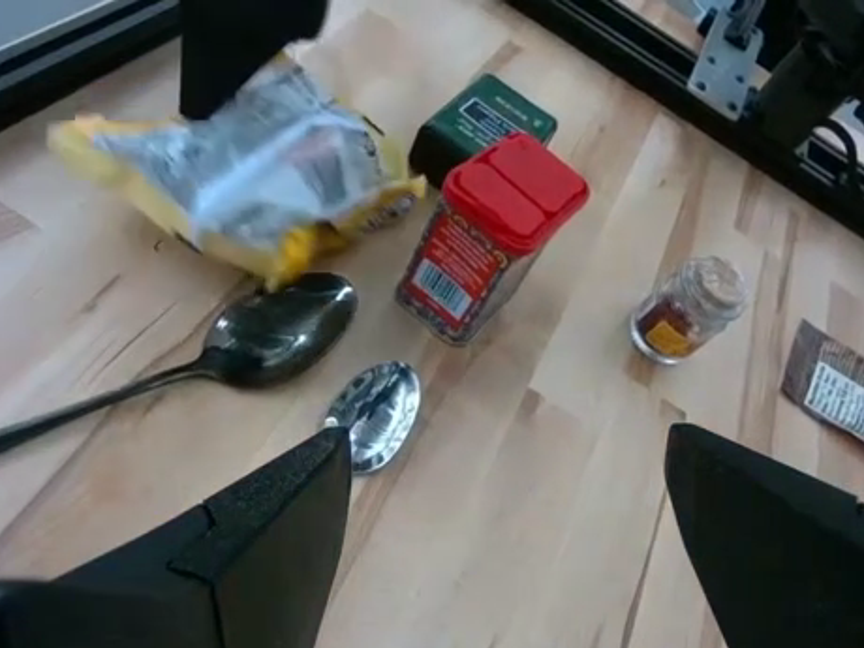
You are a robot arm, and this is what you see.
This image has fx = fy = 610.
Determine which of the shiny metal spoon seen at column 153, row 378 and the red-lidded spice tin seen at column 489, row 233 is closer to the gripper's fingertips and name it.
the red-lidded spice tin

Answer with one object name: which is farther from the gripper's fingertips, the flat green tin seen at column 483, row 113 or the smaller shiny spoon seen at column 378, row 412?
the flat green tin

